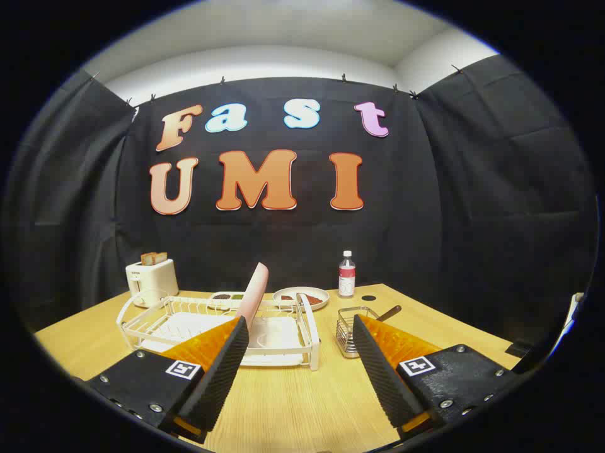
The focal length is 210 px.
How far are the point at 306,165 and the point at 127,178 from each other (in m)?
0.94

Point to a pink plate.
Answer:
(255, 292)

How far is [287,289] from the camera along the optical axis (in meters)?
0.74

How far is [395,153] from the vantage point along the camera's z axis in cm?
91.1

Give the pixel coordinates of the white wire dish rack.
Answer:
[184, 321]

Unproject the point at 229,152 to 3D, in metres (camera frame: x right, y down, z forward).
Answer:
(-0.323, -0.381, 0.824)

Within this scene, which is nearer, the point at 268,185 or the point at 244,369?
the point at 244,369

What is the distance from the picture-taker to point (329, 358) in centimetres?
31.9

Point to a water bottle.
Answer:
(346,274)

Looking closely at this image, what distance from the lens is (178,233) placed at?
80.4cm

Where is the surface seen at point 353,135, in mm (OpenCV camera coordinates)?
(250, -509, 892)

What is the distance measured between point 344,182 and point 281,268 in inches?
20.14

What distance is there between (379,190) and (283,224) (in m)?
0.48

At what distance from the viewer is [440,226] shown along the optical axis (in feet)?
2.87

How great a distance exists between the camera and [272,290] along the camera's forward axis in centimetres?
84.1

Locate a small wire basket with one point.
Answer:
(347, 327)

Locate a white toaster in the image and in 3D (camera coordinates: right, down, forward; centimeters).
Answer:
(151, 280), at (-45.9, 18.5, 48.4)

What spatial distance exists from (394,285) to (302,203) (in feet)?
2.05

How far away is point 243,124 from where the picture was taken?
83.5cm

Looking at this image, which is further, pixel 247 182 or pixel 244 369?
pixel 247 182

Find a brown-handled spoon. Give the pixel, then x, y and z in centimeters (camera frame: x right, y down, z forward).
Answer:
(389, 312), at (14.5, 16.0, 29.0)

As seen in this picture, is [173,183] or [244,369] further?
[173,183]

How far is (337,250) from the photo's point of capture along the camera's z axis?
874 millimetres
